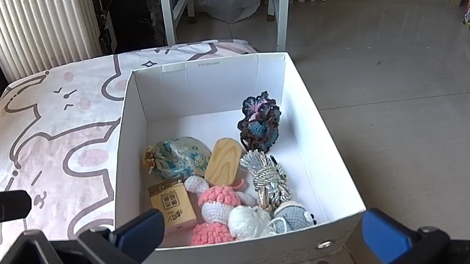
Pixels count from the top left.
width of the patterned cloth pouch in scene: 10.0 cm
the smooth wooden block vs the matt white cardboard box closest: the smooth wooden block
